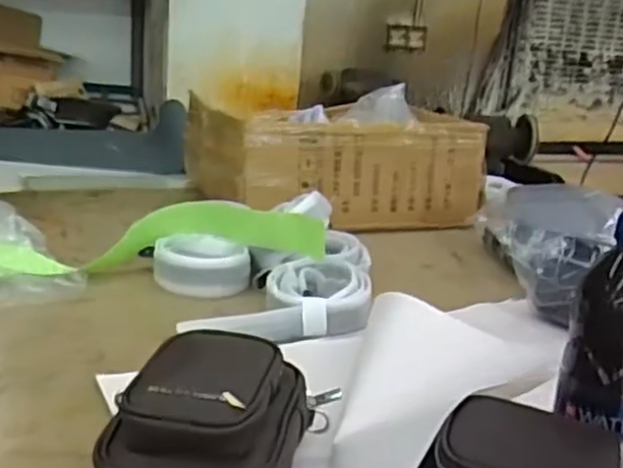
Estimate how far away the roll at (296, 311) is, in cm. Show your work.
Opposite edges: (175, 326), (371, 297)
Real size ~ 22.0 cm
Apparent size = sqrt((371 - 175)**2 + (326 - 297)**2) = 198 px
Focal length ~ 720 px
Depth = focal length * real size / apparent size = 720 * 22.0 / 198 = 80.0 cm
